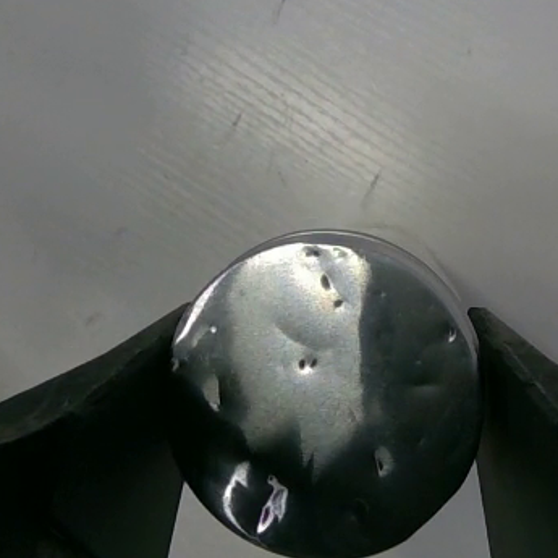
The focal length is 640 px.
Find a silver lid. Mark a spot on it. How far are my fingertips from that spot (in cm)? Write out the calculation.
Where the fingertips would meet: at (334, 320), depth ~ 14.9 cm
Silver lid: at (324, 393), depth ~ 11.3 cm
Forward = object depth - fingertip depth = 11.3 - 14.9 = -3.6 cm
Right of the fingertips ~ -0.1 cm
Down from the fingertips ~ 0.9 cm
Total distance = sqrt(forward**2 + right**2 + down**2) = sqrt((-3.6)**2 + (-0.1)**2 + 0.9**2) = 3.7 cm
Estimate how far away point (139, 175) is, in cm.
26.4
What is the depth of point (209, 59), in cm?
26.0
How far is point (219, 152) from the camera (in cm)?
26.1
